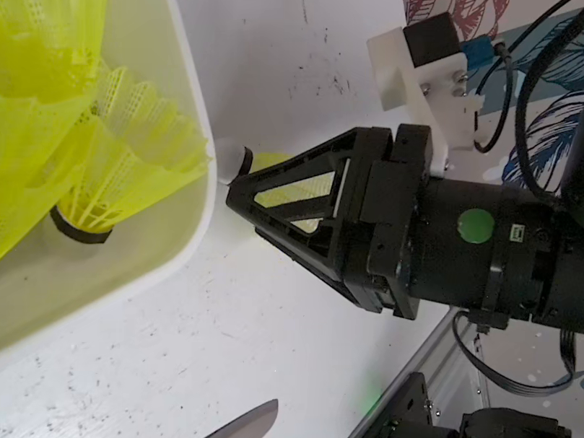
Determine whether the spot at pixel <546, 276> is located at a distance greater than 8 cm from the camera. yes
depth from camera for the spot at pixel <145, 392> ~25.5 cm
Please report the distance between the lens and the spot at pixel <317, 258>. ~22.4 cm
For this image, determine the depth of the spot at pixel <248, 402>. ~31.8 cm
How far off is the spot at pixel <346, 426> from whoever took this picture? ~40.9 cm
Using depth, how far is the spot at pixel <546, 276> from the spot at pixel <269, 308>? ~19.2 cm
Not the pixel distance, the real one: how far is the spot at pixel <145, 392> from the spot at pixel <346, 426>? ~21.6 cm
farther from camera: the spot at pixel <580, 199> than the spot at pixel <269, 308>? no
